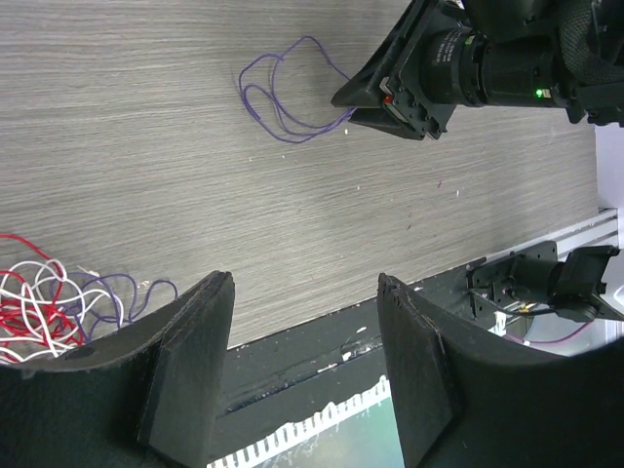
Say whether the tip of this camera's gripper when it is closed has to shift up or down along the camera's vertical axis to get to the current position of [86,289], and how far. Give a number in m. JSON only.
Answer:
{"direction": "down", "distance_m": 0.024}

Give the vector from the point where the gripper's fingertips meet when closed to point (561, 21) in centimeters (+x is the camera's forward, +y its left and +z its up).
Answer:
(5.5, -13.7, 13.4)

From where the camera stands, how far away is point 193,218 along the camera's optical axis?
0.342 m

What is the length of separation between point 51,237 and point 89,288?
0.159 feet

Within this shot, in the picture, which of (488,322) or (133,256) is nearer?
(133,256)

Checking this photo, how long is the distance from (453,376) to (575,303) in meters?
0.481

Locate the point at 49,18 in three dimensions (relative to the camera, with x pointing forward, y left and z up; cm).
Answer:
(28.2, 19.6, 16.2)

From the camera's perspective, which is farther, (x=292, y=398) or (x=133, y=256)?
(x=292, y=398)

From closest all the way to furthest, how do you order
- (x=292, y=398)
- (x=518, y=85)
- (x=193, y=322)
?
(x=193, y=322)
(x=518, y=85)
(x=292, y=398)

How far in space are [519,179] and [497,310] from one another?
19.4cm

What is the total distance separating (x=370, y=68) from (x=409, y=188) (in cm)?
16.4

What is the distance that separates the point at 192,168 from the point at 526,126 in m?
0.486

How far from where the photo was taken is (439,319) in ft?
0.318

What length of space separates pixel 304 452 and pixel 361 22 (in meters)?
0.469

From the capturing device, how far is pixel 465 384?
68 mm

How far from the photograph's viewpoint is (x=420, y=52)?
29.6cm

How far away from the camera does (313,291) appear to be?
406 millimetres

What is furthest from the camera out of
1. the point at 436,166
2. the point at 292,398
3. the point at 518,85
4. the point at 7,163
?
the point at 436,166

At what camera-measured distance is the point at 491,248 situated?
1.774 feet

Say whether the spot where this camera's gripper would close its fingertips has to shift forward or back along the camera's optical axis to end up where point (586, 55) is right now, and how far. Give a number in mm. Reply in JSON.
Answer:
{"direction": "forward", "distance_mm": 57}

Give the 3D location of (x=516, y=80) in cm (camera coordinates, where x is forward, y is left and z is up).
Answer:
(24.2, -13.0, 10.0)

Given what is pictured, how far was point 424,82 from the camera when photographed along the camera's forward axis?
0.992 ft

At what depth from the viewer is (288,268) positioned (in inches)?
15.35

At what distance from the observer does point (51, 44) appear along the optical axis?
0.283 m

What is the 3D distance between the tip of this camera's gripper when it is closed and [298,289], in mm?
251

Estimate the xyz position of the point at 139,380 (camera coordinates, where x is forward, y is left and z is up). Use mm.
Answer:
(69, 31, -26)

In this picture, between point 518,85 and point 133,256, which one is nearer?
point 518,85
